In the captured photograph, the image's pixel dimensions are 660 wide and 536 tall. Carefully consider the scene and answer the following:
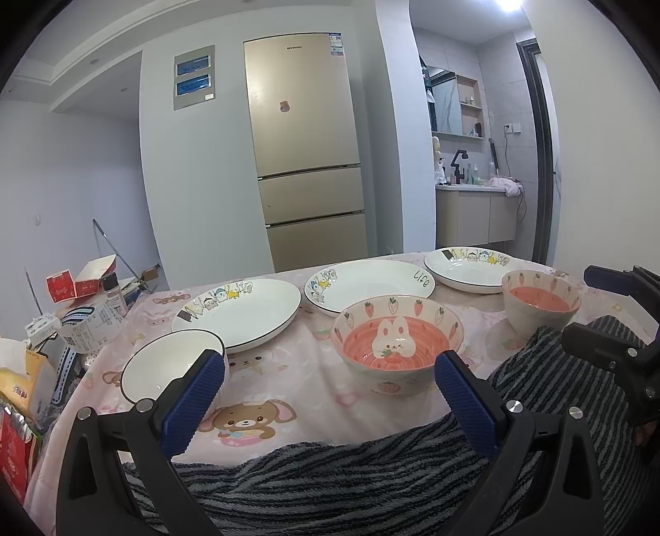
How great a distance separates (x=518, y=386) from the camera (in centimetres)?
14.7

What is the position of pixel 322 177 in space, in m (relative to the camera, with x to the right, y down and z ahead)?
(-0.037, -0.500, 1.190)

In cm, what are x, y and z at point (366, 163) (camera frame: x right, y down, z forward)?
(26.5, -82.2, 168.7)

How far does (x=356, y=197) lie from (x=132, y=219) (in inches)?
126.16

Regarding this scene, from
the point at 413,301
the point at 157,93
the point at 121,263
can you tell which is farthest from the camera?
the point at 121,263

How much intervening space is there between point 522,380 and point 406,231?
138.3cm

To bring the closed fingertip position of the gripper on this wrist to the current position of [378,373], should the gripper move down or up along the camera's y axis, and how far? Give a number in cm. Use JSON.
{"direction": "down", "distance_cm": 3.5}

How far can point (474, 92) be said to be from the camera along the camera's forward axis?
1.497 metres

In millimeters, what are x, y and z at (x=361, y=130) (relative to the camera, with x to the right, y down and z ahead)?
(224, -1053, 1585)

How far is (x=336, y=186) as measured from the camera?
122.0 centimetres

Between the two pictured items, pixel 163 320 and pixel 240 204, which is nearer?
pixel 163 320

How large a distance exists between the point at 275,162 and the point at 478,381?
124.4 centimetres

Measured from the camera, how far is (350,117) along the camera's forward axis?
3.591ft

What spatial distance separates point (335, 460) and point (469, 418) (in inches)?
3.93

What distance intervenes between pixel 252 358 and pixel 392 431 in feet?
0.605

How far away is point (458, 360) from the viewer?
0.093 meters

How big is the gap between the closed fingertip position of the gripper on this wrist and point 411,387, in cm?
10.2

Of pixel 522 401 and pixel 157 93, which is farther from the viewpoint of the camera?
pixel 157 93

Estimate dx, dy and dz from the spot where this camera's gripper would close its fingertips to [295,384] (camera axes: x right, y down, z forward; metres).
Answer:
(-0.036, 0.074, 0.111)

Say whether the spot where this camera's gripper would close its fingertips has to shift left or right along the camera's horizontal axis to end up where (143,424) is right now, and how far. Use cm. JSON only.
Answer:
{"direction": "left", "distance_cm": 5.5}

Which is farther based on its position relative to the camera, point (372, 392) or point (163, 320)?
point (163, 320)

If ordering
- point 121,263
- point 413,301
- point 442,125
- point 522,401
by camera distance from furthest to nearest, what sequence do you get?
point 121,263, point 442,125, point 413,301, point 522,401

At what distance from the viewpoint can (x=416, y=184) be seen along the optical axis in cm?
135.0

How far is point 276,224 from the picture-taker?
123.8 cm

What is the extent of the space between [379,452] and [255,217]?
174.3cm

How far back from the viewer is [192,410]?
2.77 inches

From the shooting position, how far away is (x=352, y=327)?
10.19 inches
